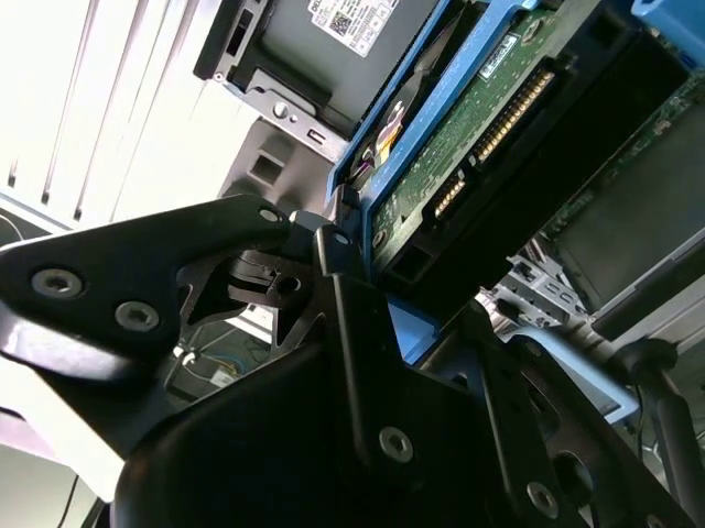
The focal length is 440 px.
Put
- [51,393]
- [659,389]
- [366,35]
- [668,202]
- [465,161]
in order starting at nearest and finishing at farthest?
[51,393] < [465,161] < [366,35] < [668,202] < [659,389]

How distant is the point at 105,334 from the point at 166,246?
25 mm

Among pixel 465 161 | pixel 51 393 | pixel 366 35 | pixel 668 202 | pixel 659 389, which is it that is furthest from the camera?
pixel 659 389

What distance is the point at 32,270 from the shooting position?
6.7 cm

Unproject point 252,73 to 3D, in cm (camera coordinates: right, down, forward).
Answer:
(-5.9, -11.3, 25.9)

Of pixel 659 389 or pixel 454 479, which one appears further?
pixel 659 389

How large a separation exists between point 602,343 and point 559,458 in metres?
0.54

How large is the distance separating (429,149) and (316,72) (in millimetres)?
159

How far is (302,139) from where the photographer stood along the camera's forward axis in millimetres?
276

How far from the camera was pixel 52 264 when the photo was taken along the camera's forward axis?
70 mm

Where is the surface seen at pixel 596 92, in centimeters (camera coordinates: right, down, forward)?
(5.3, -3.7, 9.3)

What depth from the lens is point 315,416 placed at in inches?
2.83

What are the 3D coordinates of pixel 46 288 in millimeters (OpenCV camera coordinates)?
(-47, 4, 66)

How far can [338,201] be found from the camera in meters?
0.17

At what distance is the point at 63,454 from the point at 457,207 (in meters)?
0.10

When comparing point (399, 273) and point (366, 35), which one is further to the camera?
point (366, 35)

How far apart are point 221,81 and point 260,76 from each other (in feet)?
0.09

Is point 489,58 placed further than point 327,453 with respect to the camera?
Yes

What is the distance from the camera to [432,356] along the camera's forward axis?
12.1cm

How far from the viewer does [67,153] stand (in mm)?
481

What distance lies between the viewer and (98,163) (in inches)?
19.07

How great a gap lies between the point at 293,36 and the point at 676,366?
2.059 ft

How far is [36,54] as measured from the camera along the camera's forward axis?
42.7 centimetres
